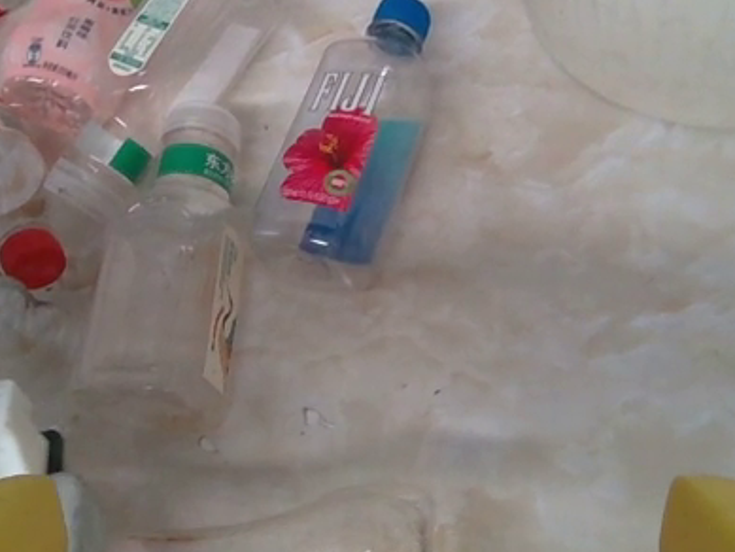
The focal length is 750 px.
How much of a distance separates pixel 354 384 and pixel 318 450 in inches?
1.30

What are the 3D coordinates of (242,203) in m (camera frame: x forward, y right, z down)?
(0.398, -0.067, -0.039)

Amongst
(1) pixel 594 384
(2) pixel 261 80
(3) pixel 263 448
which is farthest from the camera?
(2) pixel 261 80

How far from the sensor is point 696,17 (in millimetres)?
286

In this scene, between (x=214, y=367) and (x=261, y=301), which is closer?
(x=214, y=367)

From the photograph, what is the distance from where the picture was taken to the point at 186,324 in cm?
32.3

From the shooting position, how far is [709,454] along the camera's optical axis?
0.955 ft

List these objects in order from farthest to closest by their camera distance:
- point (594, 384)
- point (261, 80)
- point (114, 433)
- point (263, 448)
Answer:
point (261, 80), point (114, 433), point (263, 448), point (594, 384)

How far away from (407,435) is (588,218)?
0.131 metres

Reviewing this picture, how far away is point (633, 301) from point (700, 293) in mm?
27

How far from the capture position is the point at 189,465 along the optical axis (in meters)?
0.342

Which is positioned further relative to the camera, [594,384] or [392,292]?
[392,292]

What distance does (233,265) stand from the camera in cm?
35.8

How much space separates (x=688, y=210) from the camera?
337 mm

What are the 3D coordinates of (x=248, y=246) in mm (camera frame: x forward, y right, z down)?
(381, -61, -15)

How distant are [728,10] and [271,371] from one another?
0.246 m

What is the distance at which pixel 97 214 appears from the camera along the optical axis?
40.0 centimetres

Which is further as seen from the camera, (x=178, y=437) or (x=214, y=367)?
(x=178, y=437)

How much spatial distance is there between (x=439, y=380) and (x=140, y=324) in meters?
0.133

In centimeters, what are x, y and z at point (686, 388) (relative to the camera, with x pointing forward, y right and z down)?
(30.4, 12.9, 4.5)

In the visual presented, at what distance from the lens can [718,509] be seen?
0.269 ft

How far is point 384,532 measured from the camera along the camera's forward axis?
12.12 inches

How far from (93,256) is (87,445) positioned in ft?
0.344
